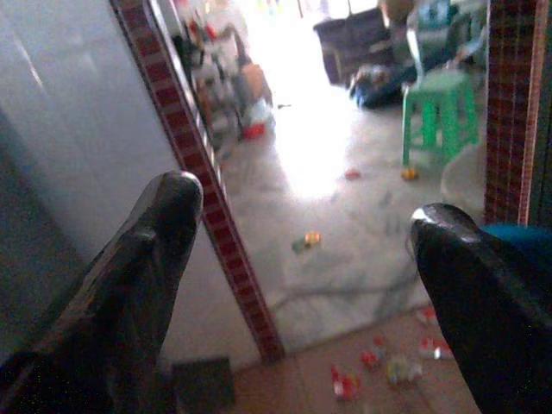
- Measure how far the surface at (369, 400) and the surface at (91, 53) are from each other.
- About 995mm.
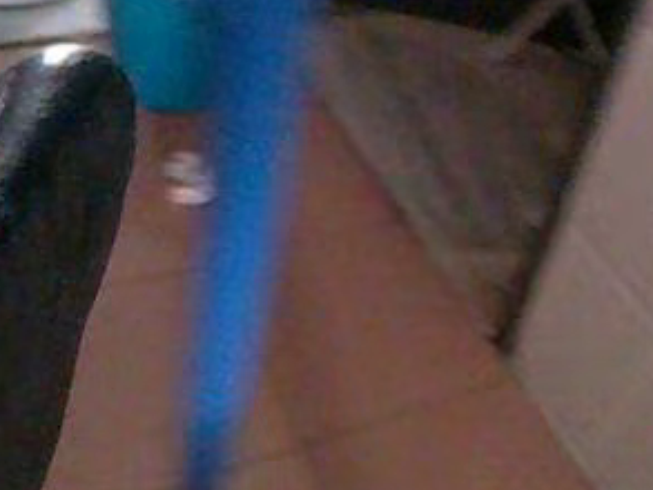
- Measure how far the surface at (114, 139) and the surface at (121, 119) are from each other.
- About 3mm.
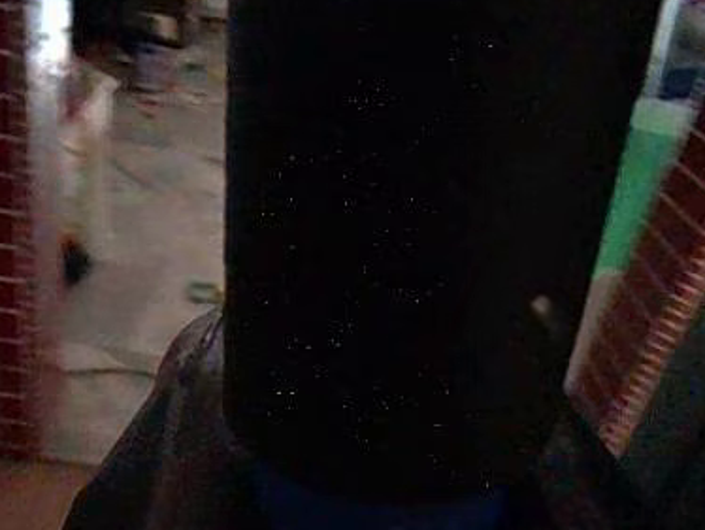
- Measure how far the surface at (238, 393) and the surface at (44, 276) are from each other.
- About 1003mm.
